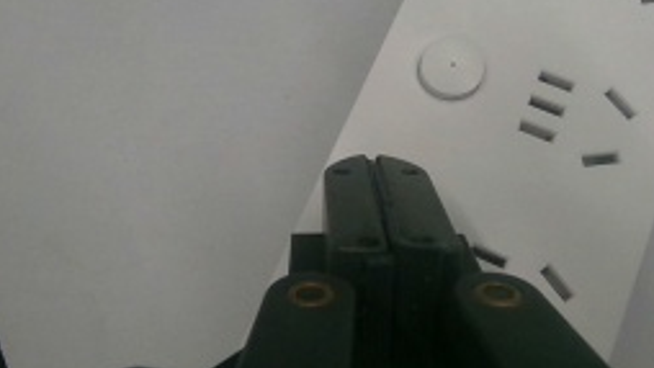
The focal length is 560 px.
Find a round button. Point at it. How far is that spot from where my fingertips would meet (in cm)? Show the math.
Where the fingertips would meet: at (355, 199), depth ≈ 11.2 cm
Round button: at (451, 68), depth ≈ 12.6 cm
Ahead = object depth - fingertip depth = 12.6 - 11.2 = 1.4 cm
Right of the fingertips ≈ 2.3 cm
Down from the fingertips ≈ -2.9 cm
Total distance = √(ahead² + right² + down²) = √(1.4² + 2.3² + (-2.9)²) = 4.0 cm
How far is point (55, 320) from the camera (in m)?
0.149
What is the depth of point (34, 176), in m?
0.160
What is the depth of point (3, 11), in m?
0.175
